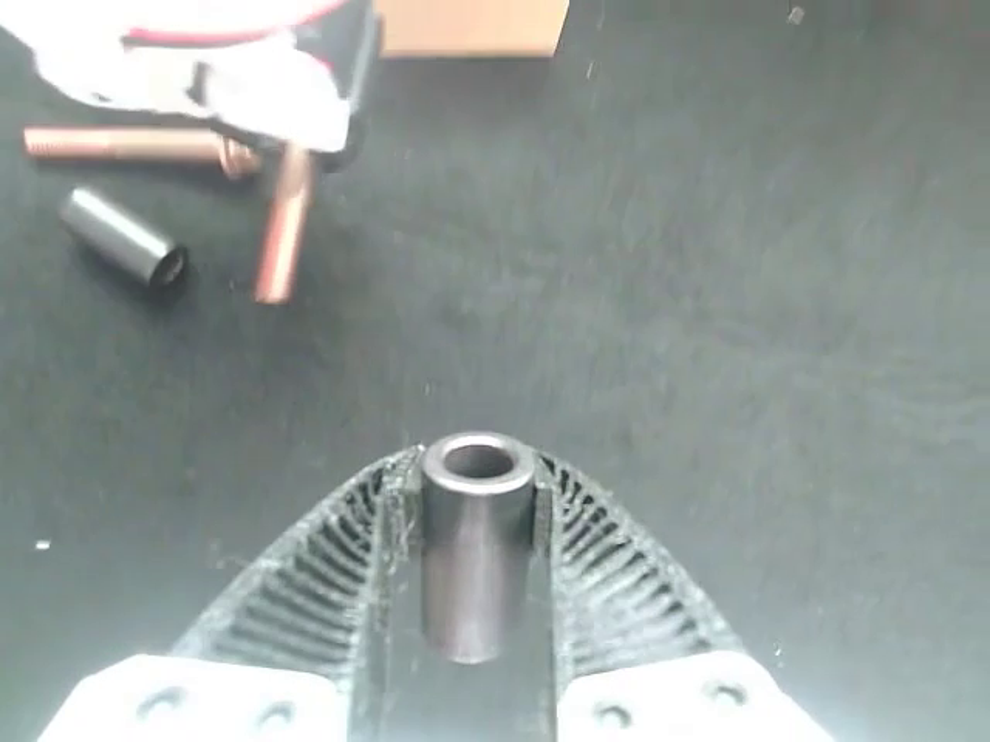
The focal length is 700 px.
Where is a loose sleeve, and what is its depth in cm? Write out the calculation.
Location: (126, 235)
Edges: (108, 263), (137, 219)
Size in pixels = √((137 - 108)² + (263 - 219)²) = 53 px
Physical size ≈ 1.7 cm
Distance from the camera = focal length · physical size / size in pixels = 700 · 1.7 / 53 = 22.5 cm
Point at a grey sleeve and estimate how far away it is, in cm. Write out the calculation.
Location: (472, 558)
Edges: (479, 433), (479, 662)
Size in pixels = 662 - 433 = 229 px
Physical size ≈ 4.3 cm
Distance from the camera = focal length · physical size / size in pixels = 700 · 4.3 / 229 = 13.1 cm
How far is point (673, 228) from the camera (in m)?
0.255
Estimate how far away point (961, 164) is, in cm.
27.3
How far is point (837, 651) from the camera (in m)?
0.240
